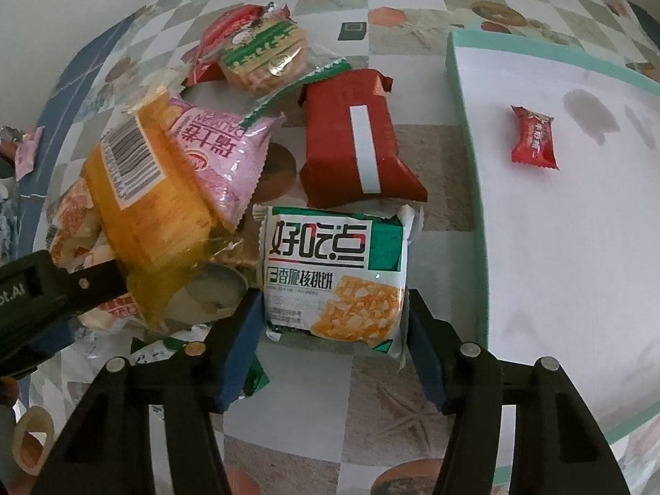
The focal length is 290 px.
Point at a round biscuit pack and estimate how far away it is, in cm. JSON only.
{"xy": [263, 52], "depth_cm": 13.4}
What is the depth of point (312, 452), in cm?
10.7
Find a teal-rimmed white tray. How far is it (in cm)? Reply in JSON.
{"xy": [464, 113], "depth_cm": 11.6}
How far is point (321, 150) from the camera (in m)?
0.123
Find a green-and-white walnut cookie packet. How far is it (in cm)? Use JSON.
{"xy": [335, 276], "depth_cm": 10.5}
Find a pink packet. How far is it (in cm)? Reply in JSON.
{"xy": [221, 150], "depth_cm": 13.3}
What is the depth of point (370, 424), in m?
0.108
